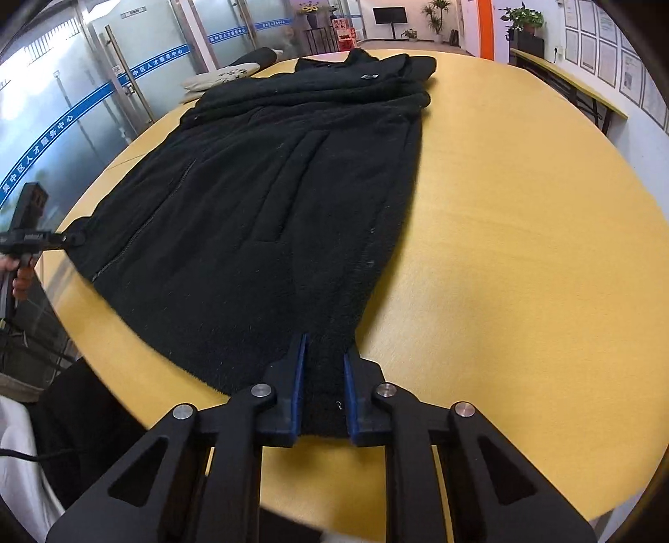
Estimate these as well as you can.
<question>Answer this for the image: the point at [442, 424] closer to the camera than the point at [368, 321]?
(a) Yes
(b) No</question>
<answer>a</answer>
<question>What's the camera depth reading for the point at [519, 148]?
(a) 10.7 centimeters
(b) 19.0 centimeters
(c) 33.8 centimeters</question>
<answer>b</answer>
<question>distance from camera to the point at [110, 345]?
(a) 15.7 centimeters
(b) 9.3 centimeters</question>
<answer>a</answer>
